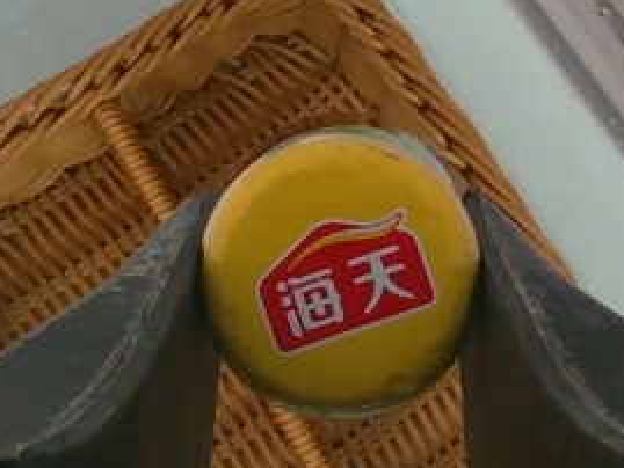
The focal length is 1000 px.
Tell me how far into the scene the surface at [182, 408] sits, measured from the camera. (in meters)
approx. 0.10 meters

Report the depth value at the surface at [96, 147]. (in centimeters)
approx. 39 centimeters

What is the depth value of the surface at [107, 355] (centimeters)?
approx. 9 centimeters

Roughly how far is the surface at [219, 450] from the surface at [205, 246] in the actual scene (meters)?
approx. 0.28 meters

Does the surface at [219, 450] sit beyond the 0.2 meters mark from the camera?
yes

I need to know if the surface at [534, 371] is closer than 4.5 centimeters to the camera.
no

